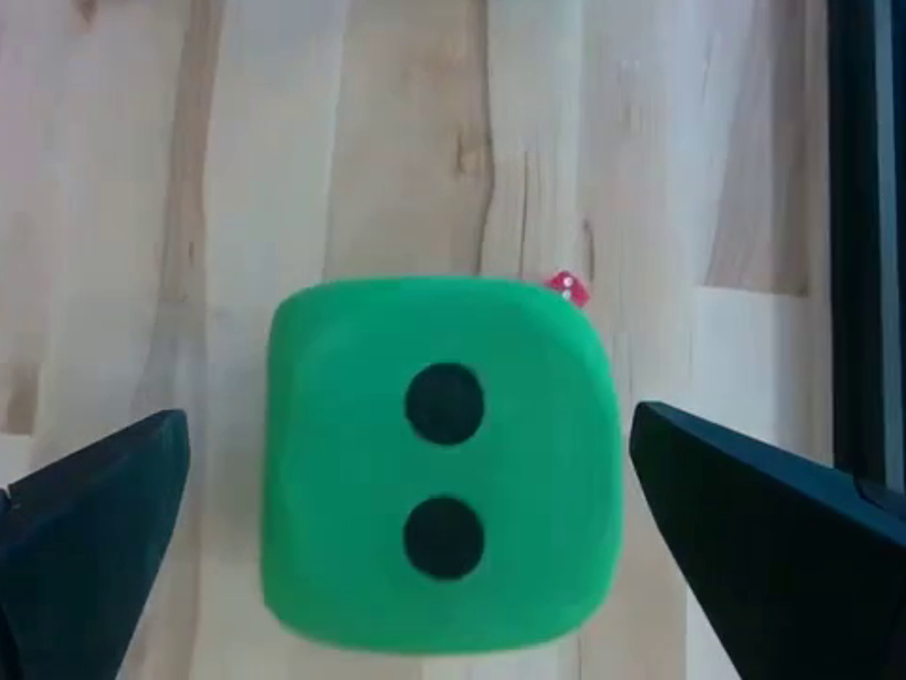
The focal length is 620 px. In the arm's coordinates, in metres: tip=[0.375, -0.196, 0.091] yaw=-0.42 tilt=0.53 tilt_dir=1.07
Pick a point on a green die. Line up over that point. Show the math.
Green die: at (442, 527)
Where the gripper would land: (413, 441)
Error right in the picture: about 0.006 m
Error up in the picture: about -0.017 m
Picture right, in the arm's axes = (cos(yaw), sin(yaw)) = (cos(-0.42), sin(-0.42)) = (0.913, -0.408)
Picture up, in the arm's axes = (-sin(yaw), cos(yaw)) = (0.408, 0.913)
Move = error right * picture right + error up * picture up = 0.006 * (0.913, -0.408) + (-0.017) * (0.408, 0.913) = (-0.001, -0.018) m
New position = tip + move = (0.375, -0.196) + (-0.001, -0.018) = (0.374, -0.214) m
Distance to move = sqrt((-0.001)^2 + (-0.018)^2) = 0.018 m
Already lined up (within 0.02 m)? 0.018 < 0.02, so yes
